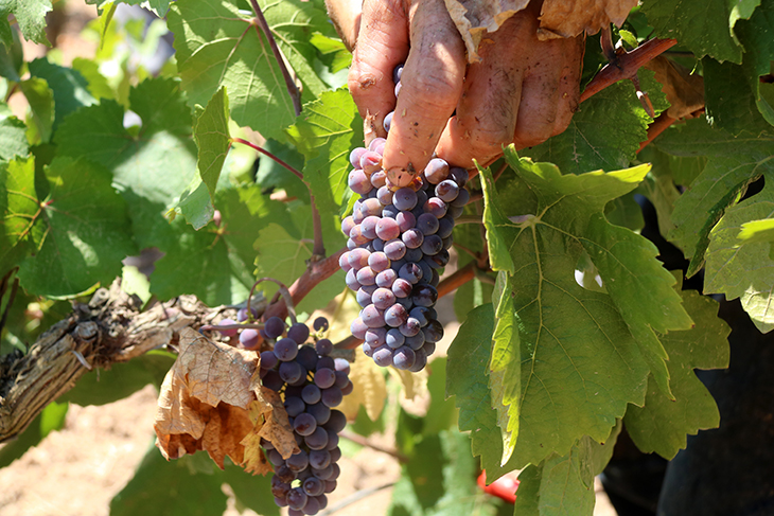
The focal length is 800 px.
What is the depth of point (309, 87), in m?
0.55
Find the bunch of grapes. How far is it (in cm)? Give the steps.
Position in the image: (399, 253)
Endpoints: (394, 366), (401, 67)
Size in the image = √((401 − 394)² + (366 − 67)²) = 299 px
True size ≈ 14.4 cm
Depth = focal length × true size / size in the image = 800 × 14.4 / 299 = 38.5 cm
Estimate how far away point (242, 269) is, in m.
0.62
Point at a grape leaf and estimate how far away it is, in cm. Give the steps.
Position in the image: (576, 307)
Endpoints: (567, 176), (595, 439)
Size in the image = √((595 − 567)² + (439 − 176)²) = 264 px
True size ≈ 13.5 cm
Depth = focal length × true size / size in the image = 800 × 13.5 / 264 = 40.9 cm
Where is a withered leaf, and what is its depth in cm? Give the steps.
Position in the image: (206, 399)
Endpoints: (194, 451), (215, 342)
Size in the image = √((215 − 194)² + (451 − 342)²) = 111 px
True size ≈ 6.4 cm
Depth = focal length × true size / size in the image = 800 × 6.4 / 111 = 46.1 cm
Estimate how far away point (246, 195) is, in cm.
63.0
